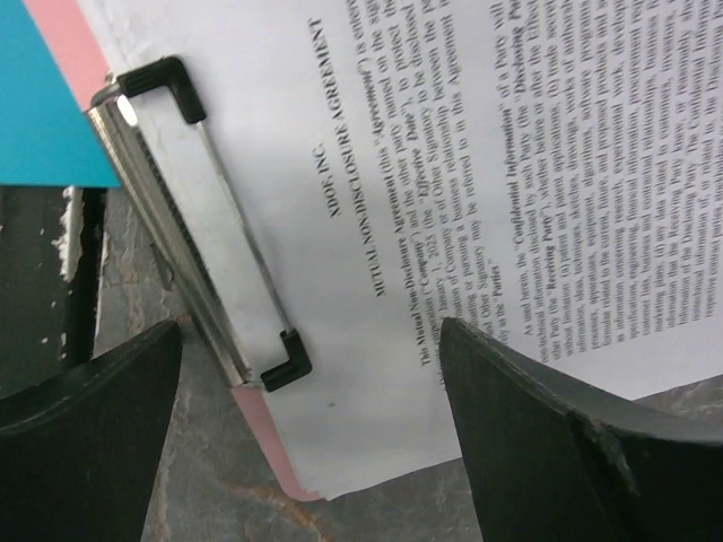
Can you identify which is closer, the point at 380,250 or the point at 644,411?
the point at 644,411

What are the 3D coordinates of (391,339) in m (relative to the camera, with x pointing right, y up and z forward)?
(0.009, -0.022, 0.156)

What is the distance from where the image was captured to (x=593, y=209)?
150 millimetres

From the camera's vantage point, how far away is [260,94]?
0.119 metres

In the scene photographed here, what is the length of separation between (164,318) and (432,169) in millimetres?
92

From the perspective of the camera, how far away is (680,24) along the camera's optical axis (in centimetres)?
13.2

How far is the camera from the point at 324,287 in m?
0.144

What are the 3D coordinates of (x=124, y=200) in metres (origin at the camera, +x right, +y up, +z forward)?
(-0.067, 0.020, 0.131)

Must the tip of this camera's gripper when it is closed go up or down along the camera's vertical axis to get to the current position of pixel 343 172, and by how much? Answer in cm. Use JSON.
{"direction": "up", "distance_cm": 4.4}

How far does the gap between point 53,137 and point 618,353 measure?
0.187 m

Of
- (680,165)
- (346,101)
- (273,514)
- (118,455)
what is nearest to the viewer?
(118,455)

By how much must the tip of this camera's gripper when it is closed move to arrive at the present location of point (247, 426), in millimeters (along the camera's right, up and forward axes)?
(-24, -37, 18)

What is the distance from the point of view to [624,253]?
0.520 feet

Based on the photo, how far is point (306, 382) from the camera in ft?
0.515

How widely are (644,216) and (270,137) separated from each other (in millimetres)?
114

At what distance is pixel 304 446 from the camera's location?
16.8cm

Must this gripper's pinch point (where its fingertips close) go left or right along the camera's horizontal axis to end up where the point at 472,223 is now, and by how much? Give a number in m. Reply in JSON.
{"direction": "right", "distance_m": 0.048}

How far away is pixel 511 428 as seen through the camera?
99mm

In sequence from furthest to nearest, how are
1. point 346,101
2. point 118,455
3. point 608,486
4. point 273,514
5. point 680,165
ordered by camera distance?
point 273,514 > point 680,165 > point 346,101 > point 118,455 > point 608,486

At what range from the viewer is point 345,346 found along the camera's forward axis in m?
0.154

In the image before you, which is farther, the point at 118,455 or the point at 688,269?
the point at 688,269

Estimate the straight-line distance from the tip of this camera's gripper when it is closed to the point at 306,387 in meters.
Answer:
0.023

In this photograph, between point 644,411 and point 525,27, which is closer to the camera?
point 644,411

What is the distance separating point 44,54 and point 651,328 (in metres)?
0.197

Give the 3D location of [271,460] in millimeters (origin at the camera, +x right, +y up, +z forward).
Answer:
(-32, -68, 171)

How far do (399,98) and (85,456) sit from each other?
107 mm

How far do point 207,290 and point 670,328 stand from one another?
15.3 cm
